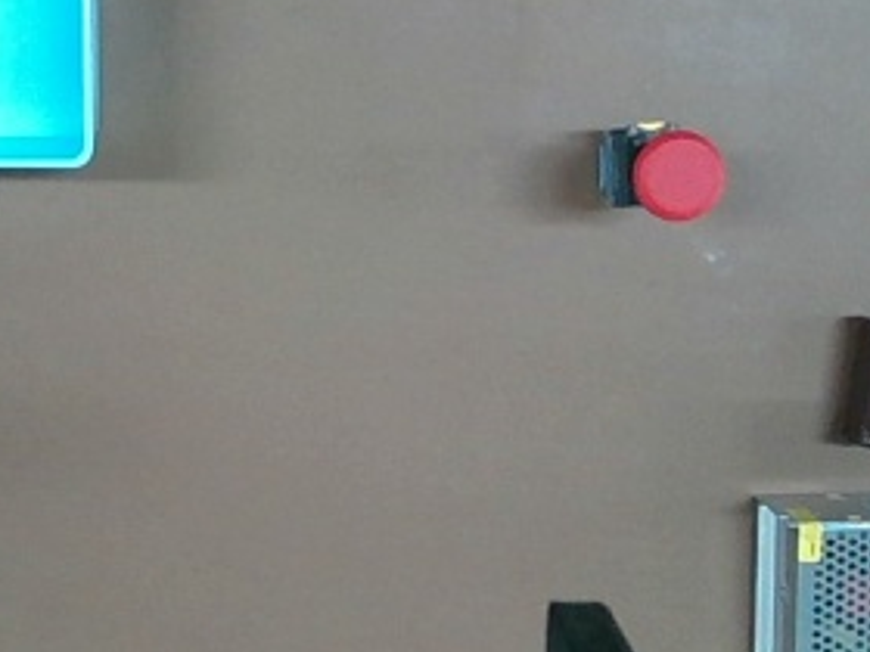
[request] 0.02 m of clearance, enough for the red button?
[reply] no
